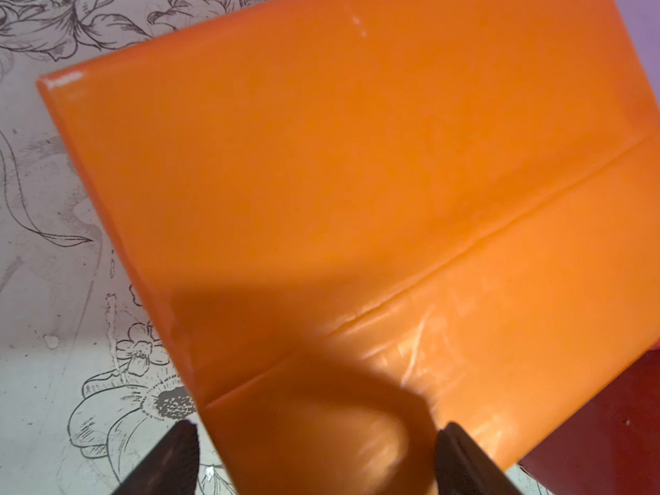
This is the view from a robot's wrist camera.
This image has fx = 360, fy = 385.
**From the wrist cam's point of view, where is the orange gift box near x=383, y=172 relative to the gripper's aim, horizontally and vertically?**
Right by 0.7 in and up by 2.4 in

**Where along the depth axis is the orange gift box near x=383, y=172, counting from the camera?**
~3.8 in

